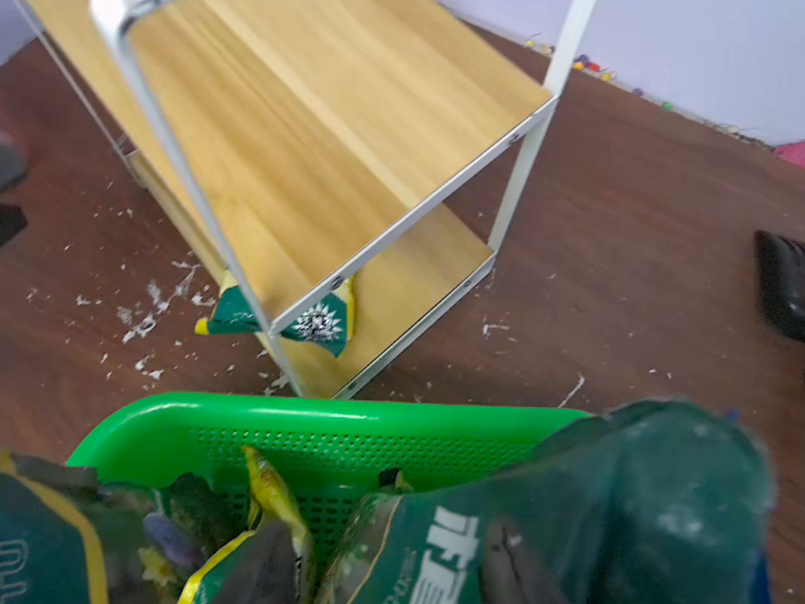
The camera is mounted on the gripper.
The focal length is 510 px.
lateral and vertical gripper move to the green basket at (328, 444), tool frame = 39 mm to the left and 164 mm down
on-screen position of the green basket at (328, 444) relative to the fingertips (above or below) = above
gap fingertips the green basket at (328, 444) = 254 mm
